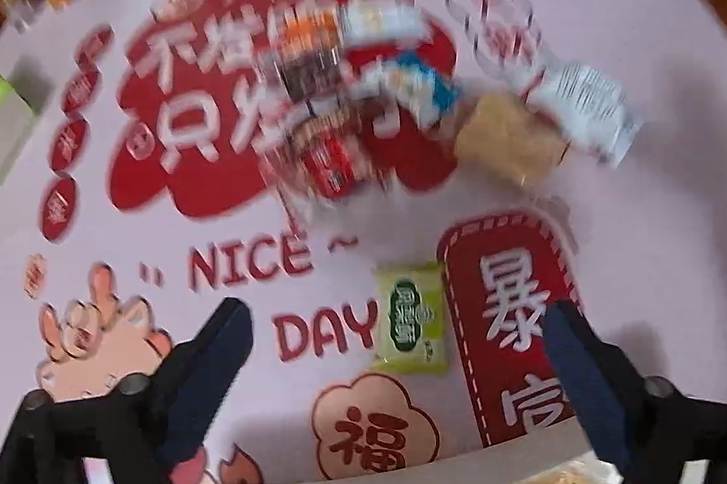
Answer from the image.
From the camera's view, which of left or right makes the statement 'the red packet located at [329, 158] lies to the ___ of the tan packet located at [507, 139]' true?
left

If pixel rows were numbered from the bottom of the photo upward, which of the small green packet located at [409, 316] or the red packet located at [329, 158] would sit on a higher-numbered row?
the red packet

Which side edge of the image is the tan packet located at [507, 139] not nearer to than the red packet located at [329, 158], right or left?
left

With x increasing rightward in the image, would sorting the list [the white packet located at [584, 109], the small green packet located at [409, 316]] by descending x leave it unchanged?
yes

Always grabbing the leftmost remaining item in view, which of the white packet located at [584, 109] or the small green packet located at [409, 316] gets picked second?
the white packet

